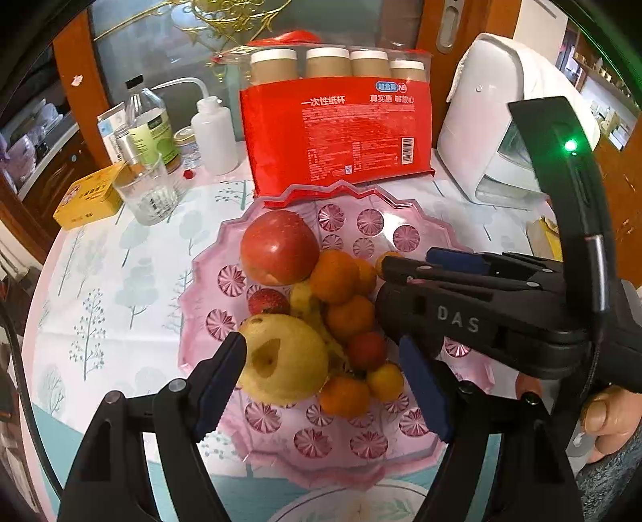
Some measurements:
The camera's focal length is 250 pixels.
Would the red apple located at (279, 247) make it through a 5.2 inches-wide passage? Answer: yes
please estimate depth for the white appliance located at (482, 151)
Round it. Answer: roughly 11 inches
